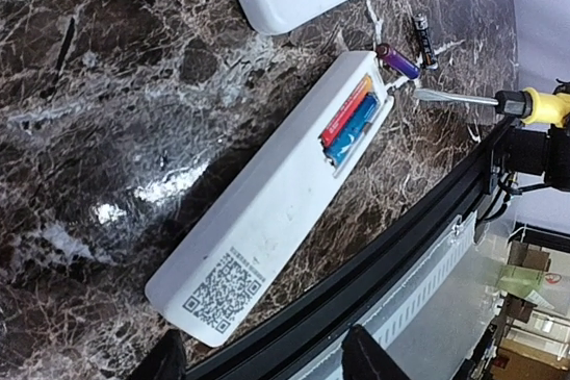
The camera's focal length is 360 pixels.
### Would the purple-blue battery at (396,60) be on the right or left hand side of a person facing the camera head-on?
A: right B: left
B

### In the camera view, is neither 'the gripper is left of the red-orange battery at (364,89)' nor 'the red-orange battery at (364,89) is right of the gripper' false?
A: no B: yes
B

